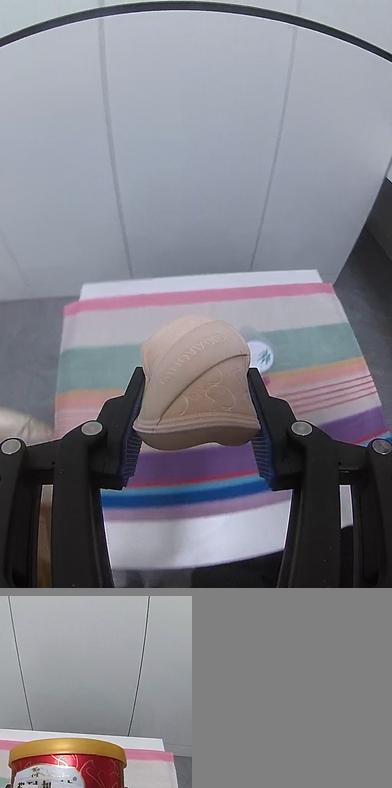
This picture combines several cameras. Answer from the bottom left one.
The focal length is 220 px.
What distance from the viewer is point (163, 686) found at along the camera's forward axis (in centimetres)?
83.3

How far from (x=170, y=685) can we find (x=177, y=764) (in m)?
0.431

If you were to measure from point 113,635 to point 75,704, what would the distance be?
1.080 ft

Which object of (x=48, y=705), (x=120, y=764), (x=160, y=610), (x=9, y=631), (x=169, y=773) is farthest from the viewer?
(x=48, y=705)

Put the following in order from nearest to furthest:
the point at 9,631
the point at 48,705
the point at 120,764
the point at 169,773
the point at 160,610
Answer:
1. the point at 120,764
2. the point at 169,773
3. the point at 160,610
4. the point at 9,631
5. the point at 48,705

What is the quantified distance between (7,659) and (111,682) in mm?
402

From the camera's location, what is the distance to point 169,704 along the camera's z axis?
2.881 ft

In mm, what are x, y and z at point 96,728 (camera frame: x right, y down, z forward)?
(3, 160, 986)

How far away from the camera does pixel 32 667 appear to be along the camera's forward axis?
32.52 inches

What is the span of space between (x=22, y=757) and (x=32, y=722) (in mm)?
953

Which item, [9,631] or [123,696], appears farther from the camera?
[123,696]

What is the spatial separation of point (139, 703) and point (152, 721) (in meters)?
0.112

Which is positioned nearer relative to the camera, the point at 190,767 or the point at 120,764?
the point at 120,764

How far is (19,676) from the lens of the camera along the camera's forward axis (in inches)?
33.68

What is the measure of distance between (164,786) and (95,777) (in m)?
0.423

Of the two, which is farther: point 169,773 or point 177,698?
point 177,698

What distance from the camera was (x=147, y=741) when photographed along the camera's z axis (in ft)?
1.782

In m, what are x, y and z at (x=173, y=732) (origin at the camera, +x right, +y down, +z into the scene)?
(0.352, 0.167, 0.958)

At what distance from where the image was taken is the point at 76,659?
31.50 inches

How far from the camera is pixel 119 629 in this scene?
0.724 m

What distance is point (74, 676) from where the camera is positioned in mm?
840

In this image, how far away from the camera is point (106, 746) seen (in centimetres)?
8.8

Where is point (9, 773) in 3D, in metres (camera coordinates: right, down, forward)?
(-0.189, 0.175, 0.441)
